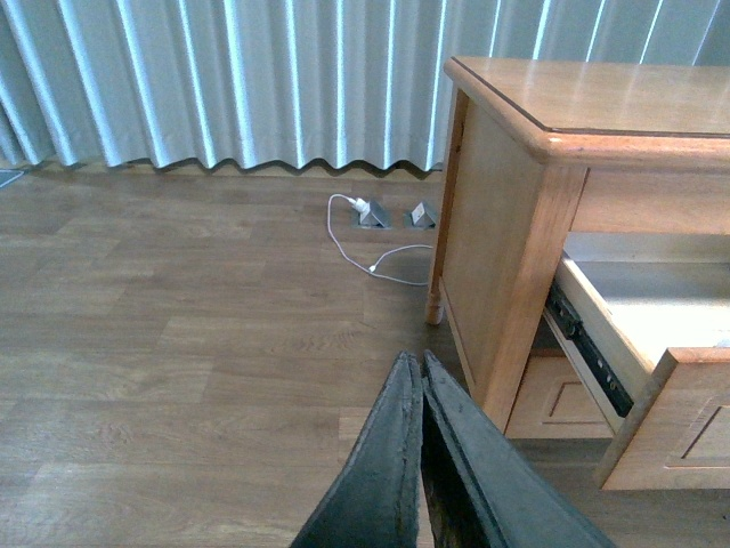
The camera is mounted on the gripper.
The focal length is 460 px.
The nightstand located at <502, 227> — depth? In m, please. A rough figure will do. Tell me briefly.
The depth of the nightstand located at <502, 227> is 0.49 m.

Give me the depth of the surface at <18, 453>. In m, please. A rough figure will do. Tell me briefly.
Measured from the camera, the surface at <18, 453> is 0.70 m away.

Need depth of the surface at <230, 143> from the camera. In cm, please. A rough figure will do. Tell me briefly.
The surface at <230, 143> has a depth from the camera of 167 cm.

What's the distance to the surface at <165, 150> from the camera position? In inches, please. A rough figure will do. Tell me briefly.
Relative to the camera, the surface at <165, 150> sits at a depth of 66 in.

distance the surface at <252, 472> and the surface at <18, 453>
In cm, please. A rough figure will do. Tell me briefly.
The distance from the surface at <252, 472> to the surface at <18, 453> is 37 cm.

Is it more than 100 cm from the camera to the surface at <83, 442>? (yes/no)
no

